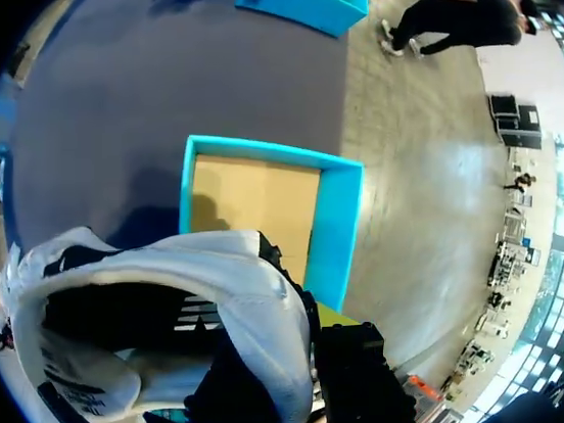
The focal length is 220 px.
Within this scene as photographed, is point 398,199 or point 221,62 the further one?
point 398,199

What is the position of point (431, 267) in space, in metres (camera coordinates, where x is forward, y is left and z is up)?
(2.172, -1.881, -0.686)

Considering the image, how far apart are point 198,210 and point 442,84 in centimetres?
314.4

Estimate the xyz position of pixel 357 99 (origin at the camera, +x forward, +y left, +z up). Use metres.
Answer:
(1.417, -0.552, 0.869)

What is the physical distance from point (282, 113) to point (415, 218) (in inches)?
76.92

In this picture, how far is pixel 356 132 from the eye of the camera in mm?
1456

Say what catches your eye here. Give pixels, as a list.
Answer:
- shoe [216, 269]

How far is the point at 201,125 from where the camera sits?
388 mm

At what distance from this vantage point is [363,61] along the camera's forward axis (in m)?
1.390

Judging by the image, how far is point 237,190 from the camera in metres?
0.432

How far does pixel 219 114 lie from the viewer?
397mm

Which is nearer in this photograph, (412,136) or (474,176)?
(412,136)

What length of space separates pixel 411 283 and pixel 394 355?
129.2cm

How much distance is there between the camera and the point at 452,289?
8.736 ft

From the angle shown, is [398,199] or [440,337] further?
[440,337]

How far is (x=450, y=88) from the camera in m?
1.926

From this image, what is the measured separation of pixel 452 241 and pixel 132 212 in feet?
11.026

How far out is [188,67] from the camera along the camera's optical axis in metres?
0.352
